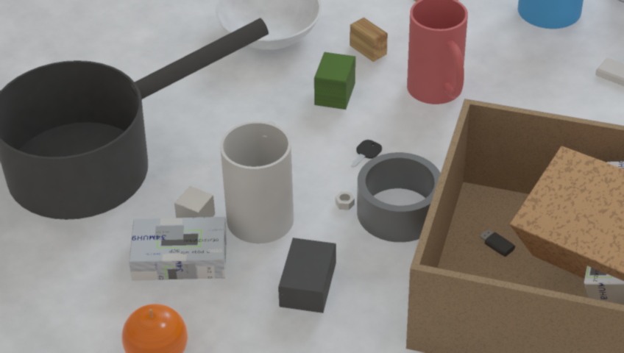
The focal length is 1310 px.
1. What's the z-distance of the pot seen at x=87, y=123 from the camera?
159 centimetres
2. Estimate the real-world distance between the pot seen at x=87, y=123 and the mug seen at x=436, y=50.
43 centimetres
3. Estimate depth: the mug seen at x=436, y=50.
155 centimetres
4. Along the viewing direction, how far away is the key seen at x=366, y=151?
154 centimetres
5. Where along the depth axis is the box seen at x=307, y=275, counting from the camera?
136 centimetres
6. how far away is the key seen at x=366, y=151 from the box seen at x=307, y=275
23 centimetres
